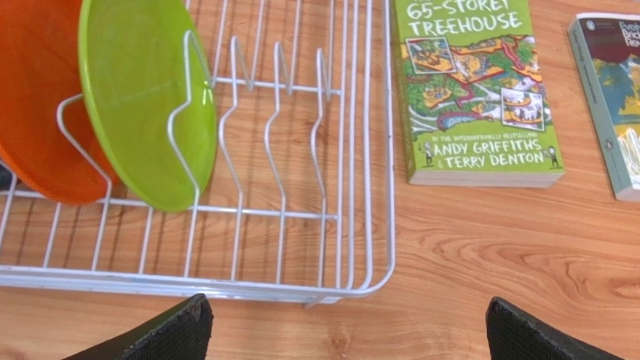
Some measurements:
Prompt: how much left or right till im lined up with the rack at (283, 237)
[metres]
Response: Left by 0.051 metres

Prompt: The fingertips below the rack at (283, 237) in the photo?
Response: Yes

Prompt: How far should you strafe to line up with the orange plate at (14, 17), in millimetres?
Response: Left by 182 millimetres

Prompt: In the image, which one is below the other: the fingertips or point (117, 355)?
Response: Point (117, 355)

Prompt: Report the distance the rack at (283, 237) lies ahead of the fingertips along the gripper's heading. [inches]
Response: Roughly 6.1 inches

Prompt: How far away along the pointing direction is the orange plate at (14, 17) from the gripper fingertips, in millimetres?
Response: Roughly 175 millimetres

